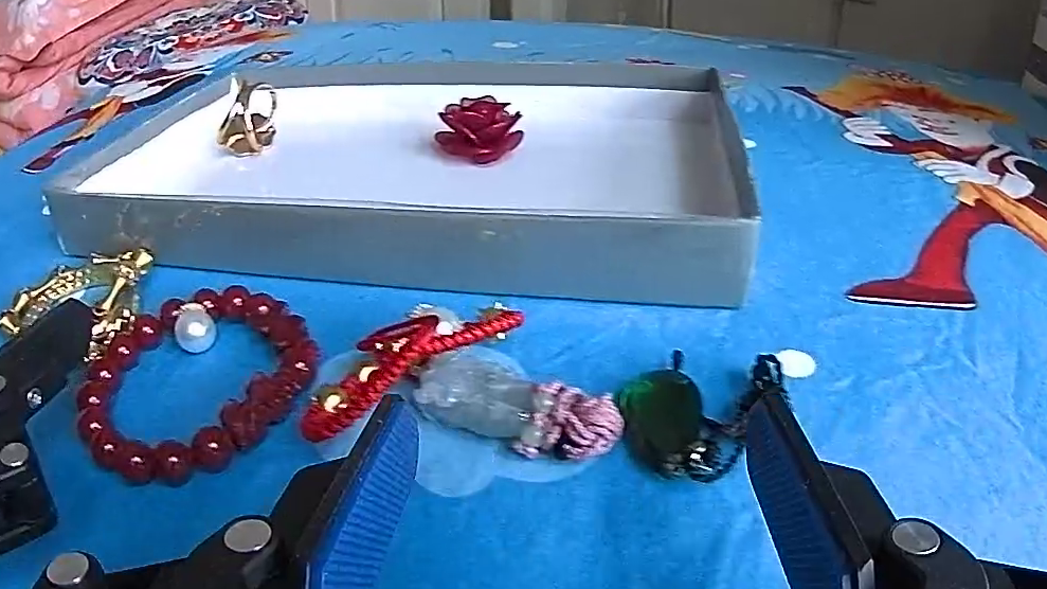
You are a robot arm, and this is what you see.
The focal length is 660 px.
Suppose the pearl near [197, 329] and the green pendant switched positions. On which side of the green pendant would the pearl then be, right or left?
right
Scanning the photo from the right edge inward, does the pearl show up later than the green pendant?
yes
